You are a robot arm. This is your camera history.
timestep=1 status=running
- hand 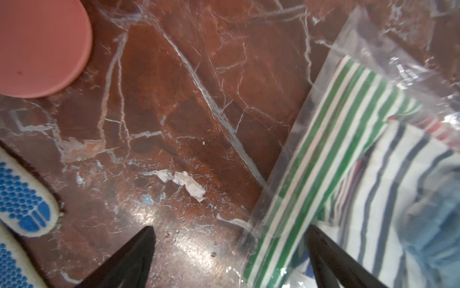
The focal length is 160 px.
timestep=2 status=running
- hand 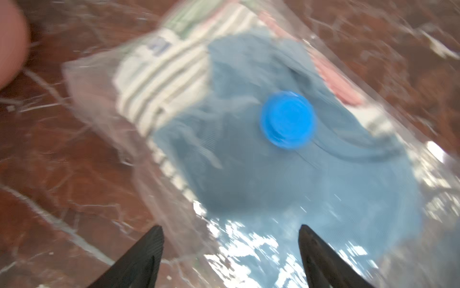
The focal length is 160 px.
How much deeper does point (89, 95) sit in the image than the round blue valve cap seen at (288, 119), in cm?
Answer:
6.1 centimetres
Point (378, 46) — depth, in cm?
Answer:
23.5 centimetres
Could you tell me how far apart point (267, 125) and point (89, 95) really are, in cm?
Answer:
23.3 centimetres
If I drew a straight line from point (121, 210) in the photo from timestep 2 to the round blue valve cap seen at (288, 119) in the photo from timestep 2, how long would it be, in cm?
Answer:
20.4 centimetres
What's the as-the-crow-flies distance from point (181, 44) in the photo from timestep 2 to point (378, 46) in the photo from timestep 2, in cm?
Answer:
28.1 centimetres
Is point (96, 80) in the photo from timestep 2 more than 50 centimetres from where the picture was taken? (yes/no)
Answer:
No
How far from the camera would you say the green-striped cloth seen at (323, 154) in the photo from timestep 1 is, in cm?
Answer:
14.6 centimetres
